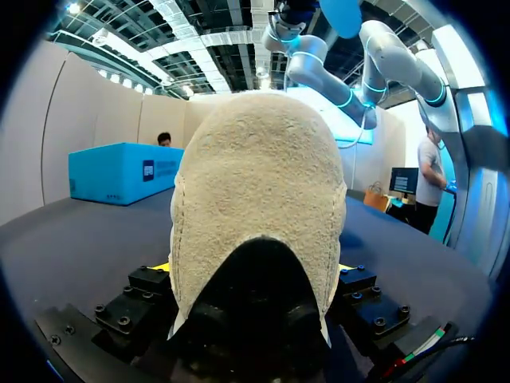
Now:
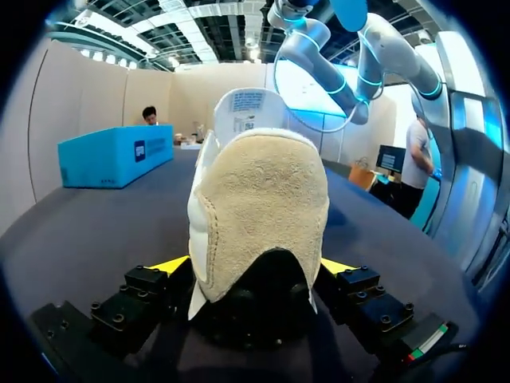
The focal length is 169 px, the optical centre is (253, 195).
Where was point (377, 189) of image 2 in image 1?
[392, 212]
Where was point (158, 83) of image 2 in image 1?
[173, 110]
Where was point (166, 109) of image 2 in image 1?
[181, 137]
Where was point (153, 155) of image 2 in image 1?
[162, 177]
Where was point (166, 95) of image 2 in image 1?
[181, 123]
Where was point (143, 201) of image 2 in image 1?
[146, 218]
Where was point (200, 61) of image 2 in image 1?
[213, 91]
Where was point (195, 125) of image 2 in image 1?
hidden
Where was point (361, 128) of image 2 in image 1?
[372, 151]
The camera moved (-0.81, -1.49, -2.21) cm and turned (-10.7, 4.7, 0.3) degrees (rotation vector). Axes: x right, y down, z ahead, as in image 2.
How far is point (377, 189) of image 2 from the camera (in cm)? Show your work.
In image 1: (392, 212)
Lens distortion: too large to triangulate
Estimated depth ~ 187.6 cm
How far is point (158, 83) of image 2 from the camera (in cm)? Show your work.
In image 1: (173, 110)
Lens distortion: too large to triangulate
Estimated depth ~ 184.9 cm
